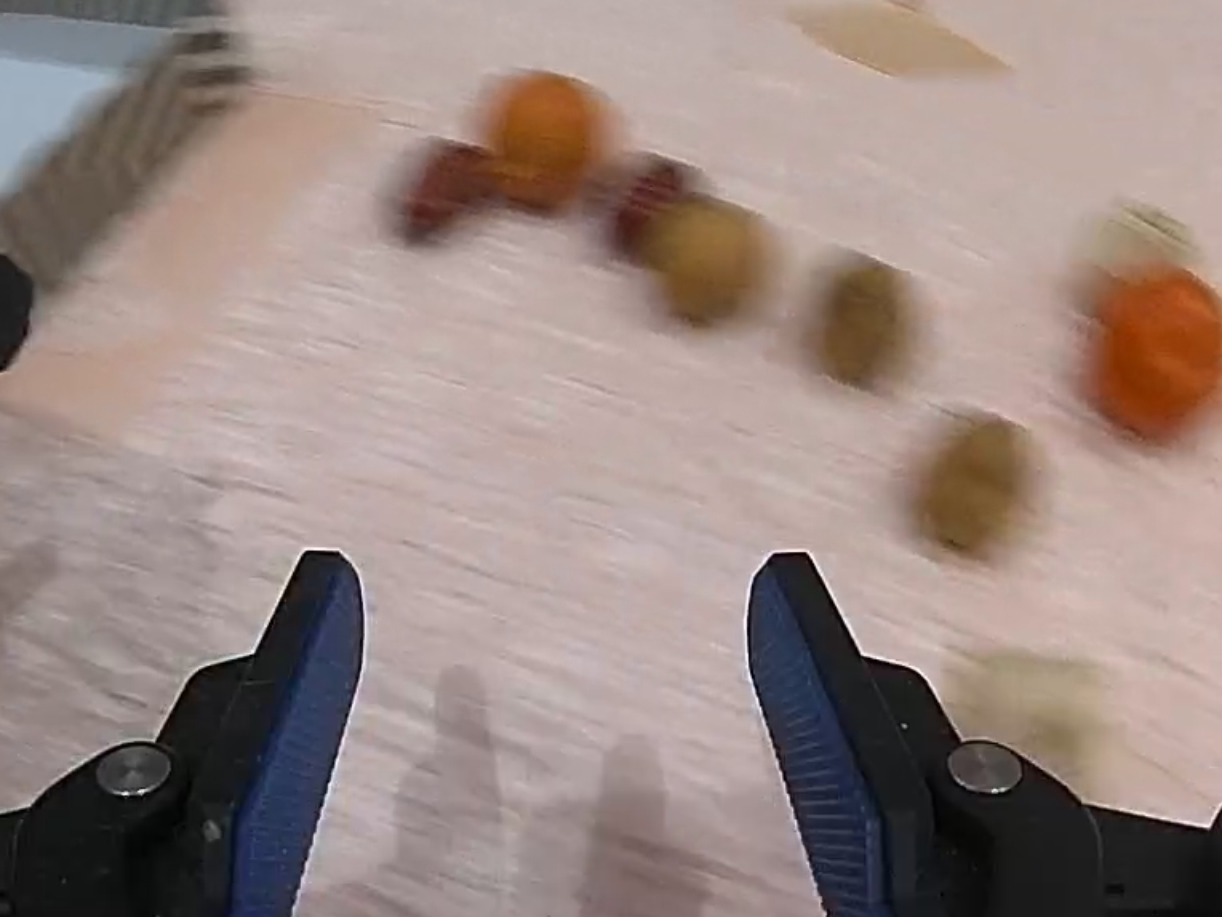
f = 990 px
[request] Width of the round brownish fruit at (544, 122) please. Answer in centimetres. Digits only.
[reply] 2.9
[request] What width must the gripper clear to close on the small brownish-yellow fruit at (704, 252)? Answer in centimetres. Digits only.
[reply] 2.6
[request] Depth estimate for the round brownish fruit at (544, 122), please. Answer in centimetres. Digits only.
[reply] 23.9
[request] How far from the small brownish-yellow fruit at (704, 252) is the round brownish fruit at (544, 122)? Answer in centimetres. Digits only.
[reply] 5.6
